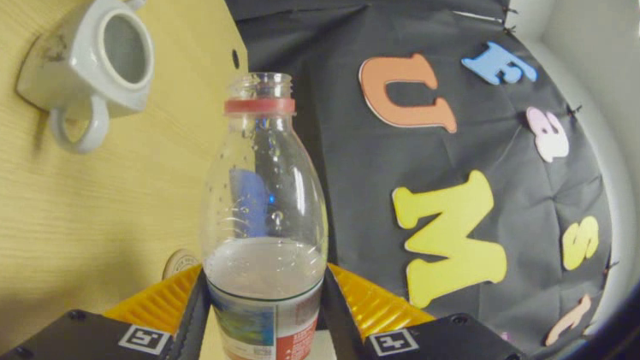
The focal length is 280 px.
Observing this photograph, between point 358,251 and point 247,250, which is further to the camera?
point 358,251

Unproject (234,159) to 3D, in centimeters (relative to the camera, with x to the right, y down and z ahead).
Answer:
(-3.3, -0.9, 10.4)

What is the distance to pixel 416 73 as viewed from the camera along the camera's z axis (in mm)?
701

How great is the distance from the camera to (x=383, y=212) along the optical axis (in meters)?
0.674

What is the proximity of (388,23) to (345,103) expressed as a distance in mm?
334

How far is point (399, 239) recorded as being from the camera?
25.49 inches

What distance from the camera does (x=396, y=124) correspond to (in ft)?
2.302

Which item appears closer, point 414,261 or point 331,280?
point 331,280

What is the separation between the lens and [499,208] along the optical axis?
653mm

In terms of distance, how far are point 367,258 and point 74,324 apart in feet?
2.066

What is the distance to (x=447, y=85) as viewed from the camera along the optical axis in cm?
70.2

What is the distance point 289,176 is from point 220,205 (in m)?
0.030

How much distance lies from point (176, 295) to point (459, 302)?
26.48 inches

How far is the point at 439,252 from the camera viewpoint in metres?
0.621

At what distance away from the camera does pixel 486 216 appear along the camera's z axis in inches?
25.48

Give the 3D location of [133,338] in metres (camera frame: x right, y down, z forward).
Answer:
(-0.053, 0.057, 0.058)

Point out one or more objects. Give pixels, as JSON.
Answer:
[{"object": "clear water bottle", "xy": [263, 219]}]
